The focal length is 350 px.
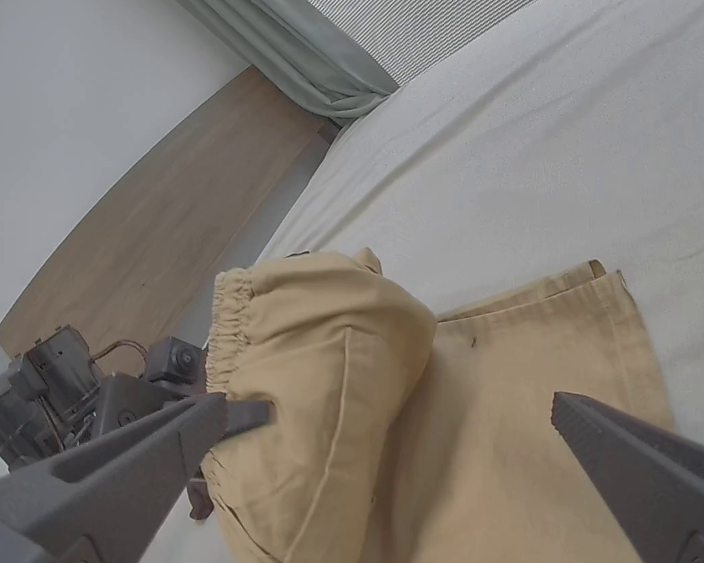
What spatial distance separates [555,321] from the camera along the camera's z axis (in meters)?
0.231

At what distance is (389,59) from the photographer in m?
1.164

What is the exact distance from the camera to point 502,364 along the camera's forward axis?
25.7 centimetres

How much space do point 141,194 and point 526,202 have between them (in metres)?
1.058

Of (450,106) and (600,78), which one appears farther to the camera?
(450,106)

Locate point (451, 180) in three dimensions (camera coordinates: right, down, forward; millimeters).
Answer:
(143, -144, 477)

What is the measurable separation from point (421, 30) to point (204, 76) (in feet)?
2.749

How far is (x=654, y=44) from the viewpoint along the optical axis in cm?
27.2

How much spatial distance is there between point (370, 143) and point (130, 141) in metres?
0.782

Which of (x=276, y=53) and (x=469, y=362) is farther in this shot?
(x=276, y=53)

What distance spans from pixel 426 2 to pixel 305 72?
0.520 metres

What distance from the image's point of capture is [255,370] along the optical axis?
0.177m

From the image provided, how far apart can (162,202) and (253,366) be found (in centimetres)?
101.6

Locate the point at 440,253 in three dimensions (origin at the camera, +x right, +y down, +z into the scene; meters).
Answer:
(0.103, -0.032, 0.403)

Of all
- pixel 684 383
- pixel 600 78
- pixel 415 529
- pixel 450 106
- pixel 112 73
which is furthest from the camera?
pixel 112 73

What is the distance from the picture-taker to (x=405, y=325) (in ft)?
0.686

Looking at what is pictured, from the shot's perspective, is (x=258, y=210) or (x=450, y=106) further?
(x=258, y=210)

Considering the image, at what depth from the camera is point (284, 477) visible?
0.506ft

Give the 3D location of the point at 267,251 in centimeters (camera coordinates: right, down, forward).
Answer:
(-24.8, -8.5, 101.7)

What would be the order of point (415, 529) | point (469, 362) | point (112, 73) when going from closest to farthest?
point (415, 529) < point (469, 362) < point (112, 73)

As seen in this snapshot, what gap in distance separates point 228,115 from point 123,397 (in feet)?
4.020

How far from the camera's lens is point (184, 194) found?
1039 millimetres

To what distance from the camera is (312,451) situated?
0.159m
